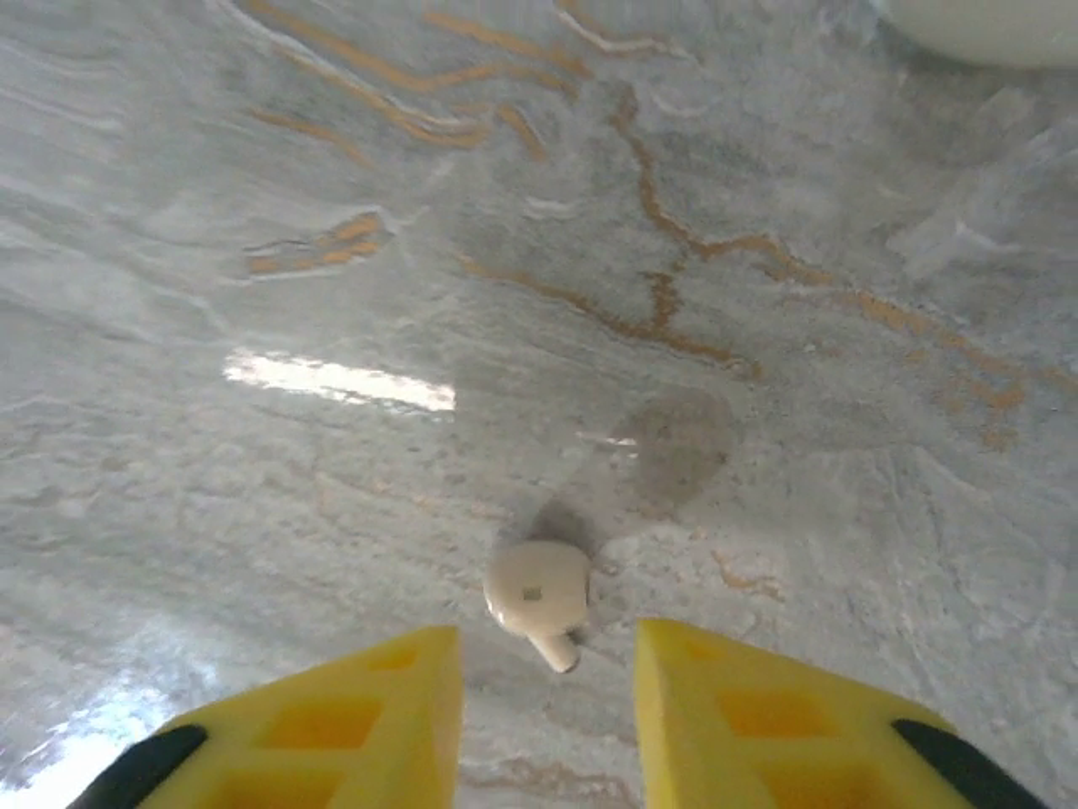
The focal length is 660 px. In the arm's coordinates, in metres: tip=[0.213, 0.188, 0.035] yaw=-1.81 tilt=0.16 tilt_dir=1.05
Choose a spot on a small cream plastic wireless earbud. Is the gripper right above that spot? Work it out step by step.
Small cream plastic wireless earbud: at (536, 577)
Spot straight below the gripper: (564, 574)
Error right in the image ~ -0.005 m
Error up in the image ~ -0.001 m
Image right, in the arm's axes = (cos(yaw), sin(yaw)) = (cos(-1.81), sin(-1.81)) = (-0.237, -0.972)
Image up, in the arm's axes = (-sin(yaw), cos(yaw)) = (0.972, -0.237)
Move = error right * image right + error up * image up = -0.005 * (-0.237, -0.972) + (-0.001) * (0.972, -0.237) = (0.000, 0.005) m
Goal = tip + move = (0.213, 0.188) + (0.000, 0.005) = (0.213, 0.193) m
Length of the move = sqrt(0.000**2 + 0.005**2) = 0.005 m
Lined up (within 0.02 m)? 0.005 < 0.02, so yes
